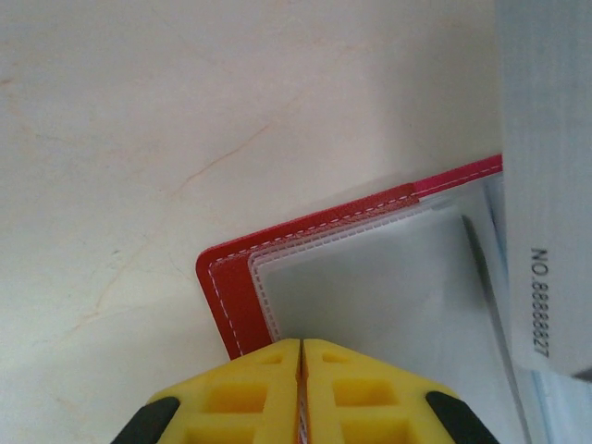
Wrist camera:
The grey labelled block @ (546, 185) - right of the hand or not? yes
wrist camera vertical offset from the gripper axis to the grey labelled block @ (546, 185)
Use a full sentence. In tool coordinates, the vertical delta from the gripper's pointing axis to the grey labelled block @ (546, 185) is 5.1 centimeters up.
